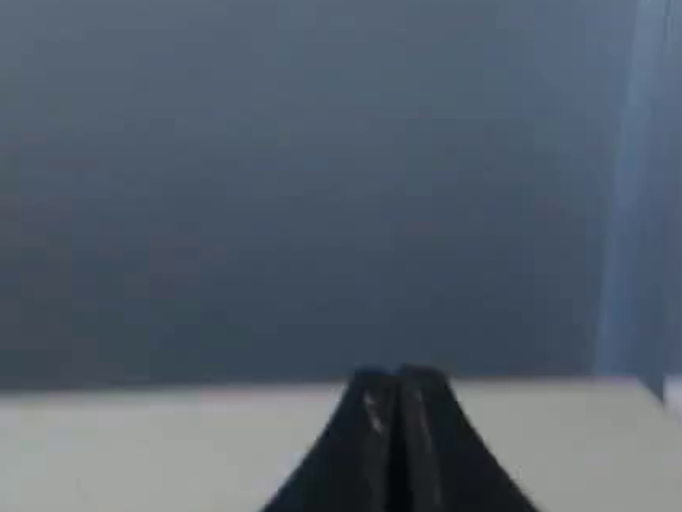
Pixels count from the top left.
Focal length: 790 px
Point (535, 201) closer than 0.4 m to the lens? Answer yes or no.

No.

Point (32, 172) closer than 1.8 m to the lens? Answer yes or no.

Yes.

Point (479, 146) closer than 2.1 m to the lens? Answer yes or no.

Yes.

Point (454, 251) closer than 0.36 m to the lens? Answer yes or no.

No.

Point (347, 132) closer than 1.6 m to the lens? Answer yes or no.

Yes.

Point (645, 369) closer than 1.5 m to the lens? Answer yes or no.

Yes.

